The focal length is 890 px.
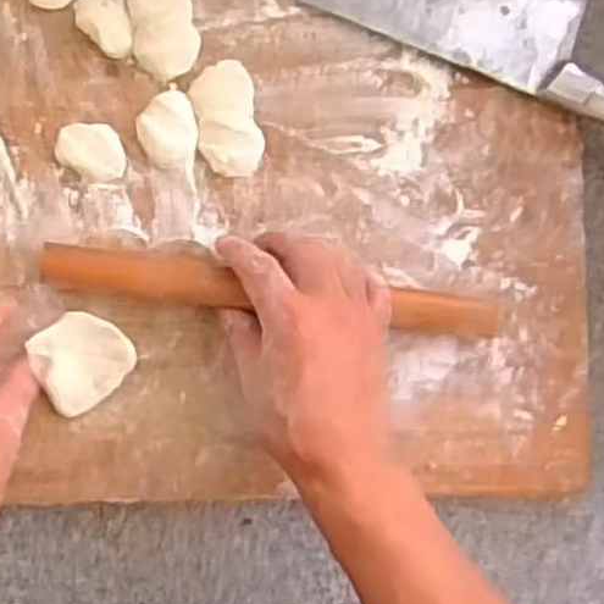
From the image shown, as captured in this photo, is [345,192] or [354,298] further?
[345,192]

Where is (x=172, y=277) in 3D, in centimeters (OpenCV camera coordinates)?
(-7.7, -1.4, 51.8)

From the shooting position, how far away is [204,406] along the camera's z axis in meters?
0.54

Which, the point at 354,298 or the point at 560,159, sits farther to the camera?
the point at 560,159

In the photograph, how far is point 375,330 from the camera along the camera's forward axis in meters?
0.52

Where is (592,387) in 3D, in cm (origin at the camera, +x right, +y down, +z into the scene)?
(19.5, 5.9, 63.8)

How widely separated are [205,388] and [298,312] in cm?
9.7

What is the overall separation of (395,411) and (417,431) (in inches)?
0.78

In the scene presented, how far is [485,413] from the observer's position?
1.931 ft

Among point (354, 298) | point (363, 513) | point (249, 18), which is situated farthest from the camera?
point (249, 18)

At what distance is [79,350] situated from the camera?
52.1 cm

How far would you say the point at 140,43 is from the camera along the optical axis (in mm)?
539

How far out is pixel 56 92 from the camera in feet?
1.75

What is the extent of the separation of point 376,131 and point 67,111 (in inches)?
7.80

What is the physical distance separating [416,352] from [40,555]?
269 millimetres

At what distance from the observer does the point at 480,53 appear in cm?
59.9

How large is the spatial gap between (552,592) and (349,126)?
1.098ft

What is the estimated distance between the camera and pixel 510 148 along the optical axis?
1.992 feet

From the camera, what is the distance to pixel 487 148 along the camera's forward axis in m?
0.60

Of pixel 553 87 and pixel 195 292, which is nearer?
pixel 195 292

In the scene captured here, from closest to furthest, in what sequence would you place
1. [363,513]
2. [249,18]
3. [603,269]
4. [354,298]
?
[363,513], [354,298], [249,18], [603,269]

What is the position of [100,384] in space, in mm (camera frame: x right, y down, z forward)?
(-122, 50, 525)

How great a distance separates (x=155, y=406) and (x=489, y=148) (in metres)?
0.28
